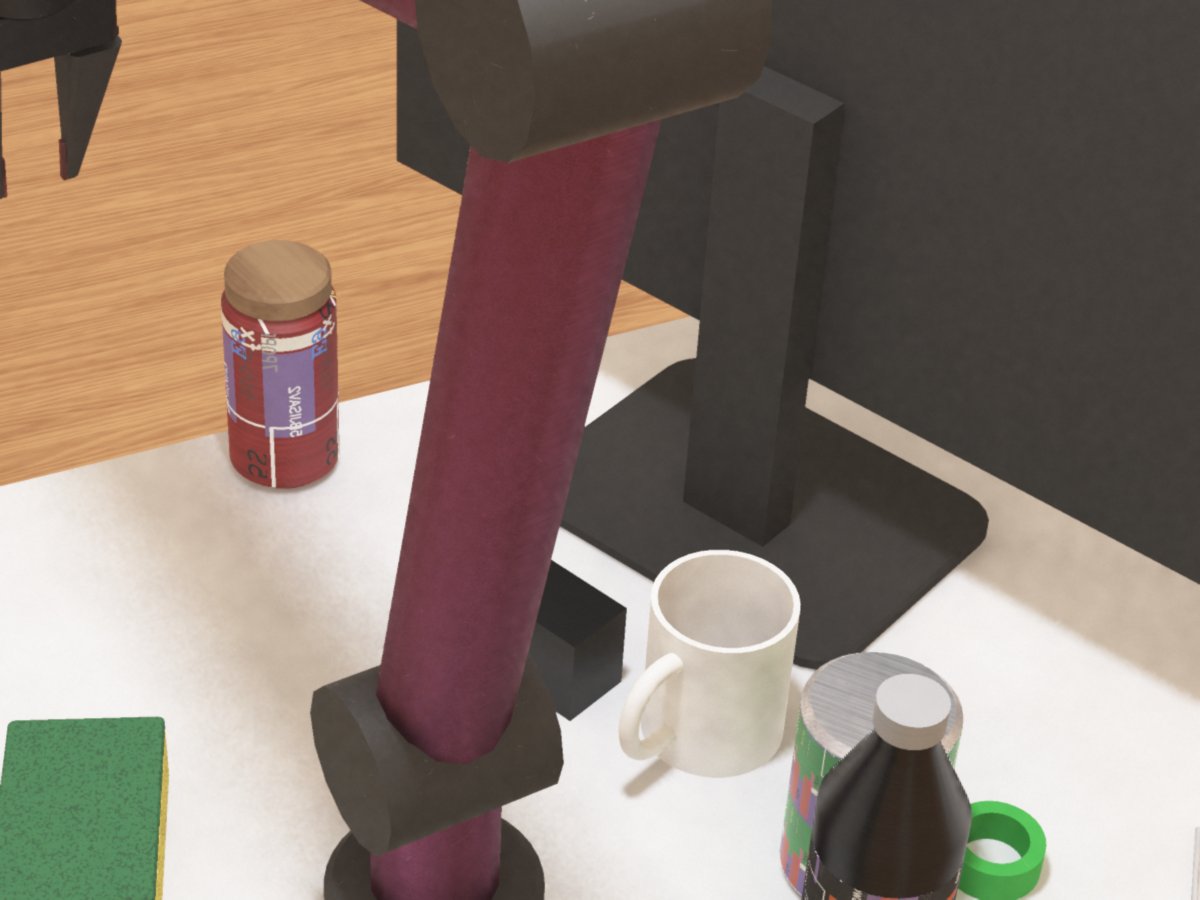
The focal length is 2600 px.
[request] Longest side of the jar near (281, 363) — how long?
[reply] 0.14 metres
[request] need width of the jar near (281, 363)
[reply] 0.06 metres
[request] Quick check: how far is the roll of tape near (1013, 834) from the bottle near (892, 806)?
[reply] 0.22 metres
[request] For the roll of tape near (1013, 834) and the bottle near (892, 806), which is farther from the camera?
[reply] the roll of tape
